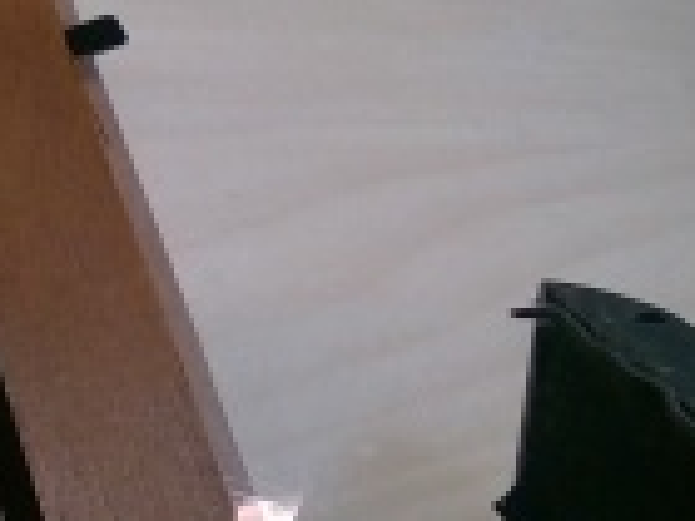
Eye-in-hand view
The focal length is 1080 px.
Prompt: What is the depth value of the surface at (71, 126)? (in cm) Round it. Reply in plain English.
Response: The estimated depth of the surface at (71, 126) from the camera is 10 cm.

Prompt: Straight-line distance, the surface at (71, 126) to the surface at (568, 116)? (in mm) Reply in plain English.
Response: The 3D distance between the surface at (71, 126) and the surface at (568, 116) comes to 127 mm.

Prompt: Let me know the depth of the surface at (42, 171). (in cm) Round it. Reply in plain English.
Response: In camera coordinates, the surface at (42, 171) has a depth of 10 cm.

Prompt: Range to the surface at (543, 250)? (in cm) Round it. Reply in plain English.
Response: Relative to the camera, the surface at (543, 250) sits at a depth of 19 cm.

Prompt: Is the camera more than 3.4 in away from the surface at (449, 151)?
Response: Yes

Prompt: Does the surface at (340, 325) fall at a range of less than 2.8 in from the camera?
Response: No

